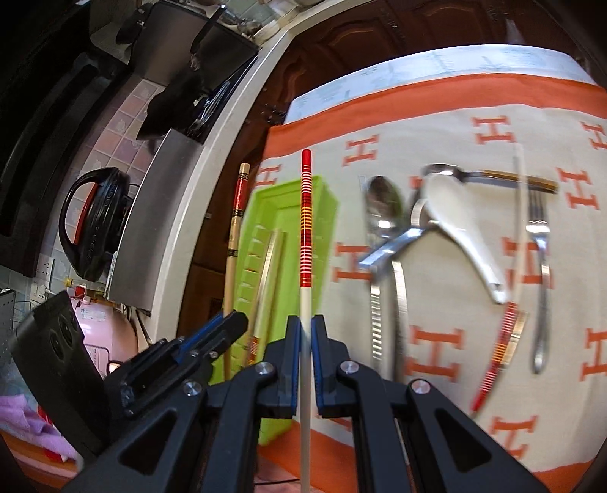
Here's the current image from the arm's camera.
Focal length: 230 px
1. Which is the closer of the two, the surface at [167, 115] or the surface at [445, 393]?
the surface at [445, 393]
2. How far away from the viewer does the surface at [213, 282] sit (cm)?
about 42.1 cm
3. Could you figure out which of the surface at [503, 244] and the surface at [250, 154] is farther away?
the surface at [250, 154]
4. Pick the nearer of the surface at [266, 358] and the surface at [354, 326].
the surface at [266, 358]
